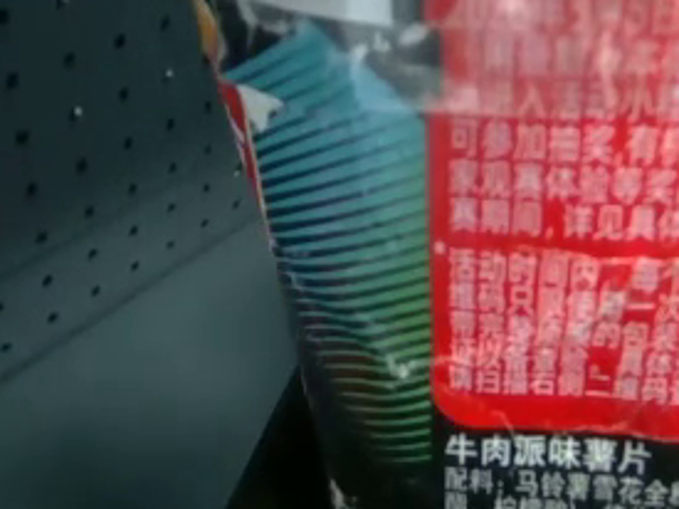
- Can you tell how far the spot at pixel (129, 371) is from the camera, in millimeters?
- about 396 millimeters
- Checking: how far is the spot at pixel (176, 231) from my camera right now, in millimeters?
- about 432 millimeters
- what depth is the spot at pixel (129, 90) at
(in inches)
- about 14.3 inches
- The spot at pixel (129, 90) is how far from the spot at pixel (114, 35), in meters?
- about 0.027 meters
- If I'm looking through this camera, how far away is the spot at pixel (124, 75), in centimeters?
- about 35.6 centimeters
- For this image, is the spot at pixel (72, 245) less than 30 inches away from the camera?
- yep
